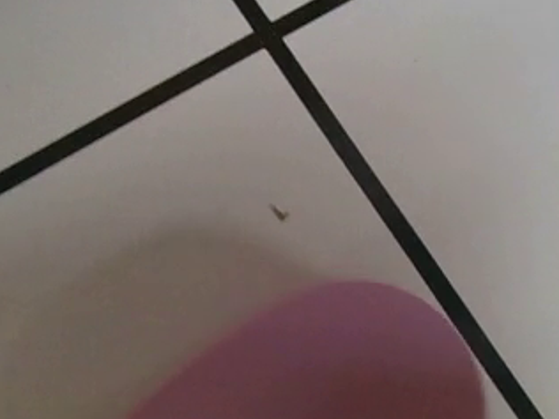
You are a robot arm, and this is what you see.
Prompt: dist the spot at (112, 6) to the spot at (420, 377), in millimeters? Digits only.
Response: 90

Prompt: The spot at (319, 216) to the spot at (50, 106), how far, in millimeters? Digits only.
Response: 53

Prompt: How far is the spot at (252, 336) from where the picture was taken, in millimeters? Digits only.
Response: 123

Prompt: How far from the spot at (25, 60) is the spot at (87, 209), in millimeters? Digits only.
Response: 31

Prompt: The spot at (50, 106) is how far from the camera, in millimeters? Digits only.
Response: 130

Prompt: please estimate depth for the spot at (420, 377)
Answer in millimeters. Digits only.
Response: 123

